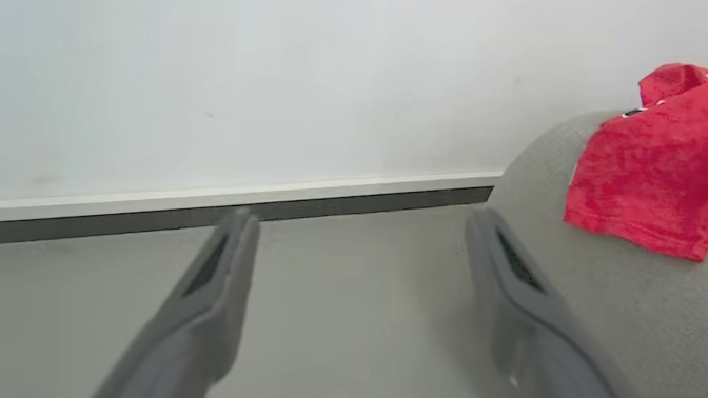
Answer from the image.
Of the jersey at [687, 173] and the surface at [161, 113], which sits deeper in the scene?
the surface at [161, 113]

Of the surface at [420, 282] and the surface at [660, 296], which sits deeper in the scene?
the surface at [420, 282]

Of the surface at [634, 121] and the surface at [370, 42], which sits deeper in the scene?
the surface at [370, 42]

Of the surface at [0, 4] and the surface at [314, 257], which sits deeper in the scene?
the surface at [314, 257]

The surface at [161, 113] is how far from the jersey at [687, 173]? A rough figure will do. Don't use digits.
fifty-eight centimetres

Please compute the straight-line distance between the surface at [634, 121] and the surface at [660, 296]. A rough figure will do. Don't use digits.
sixteen centimetres

Estimate, in the real 3D scene, the distance from the surface at [370, 42] to the surface at [420, 282]. A rough figure will do. Don't use digits.
thirty-seven centimetres

Any idea how far the surface at [0, 4] is from the surface at [314, 257]? A rough figure will do. Don't use digits.
fifty centimetres

